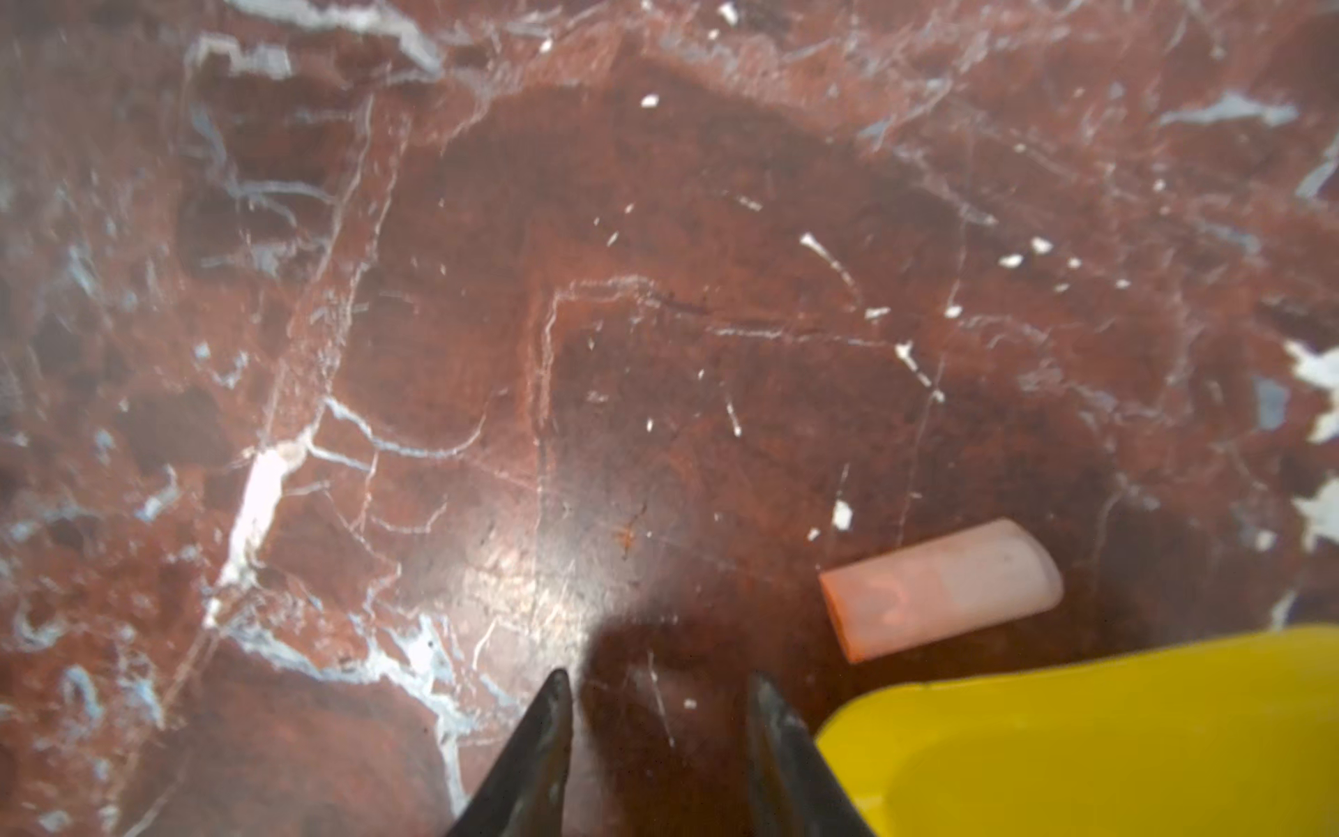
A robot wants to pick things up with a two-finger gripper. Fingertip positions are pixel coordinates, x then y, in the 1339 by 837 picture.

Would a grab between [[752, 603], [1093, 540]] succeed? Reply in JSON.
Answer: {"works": true}

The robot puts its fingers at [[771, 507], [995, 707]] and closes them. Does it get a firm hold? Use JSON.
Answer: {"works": false, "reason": "blocked"}

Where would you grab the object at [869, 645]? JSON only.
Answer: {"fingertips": [[747, 660], [1106, 499]]}

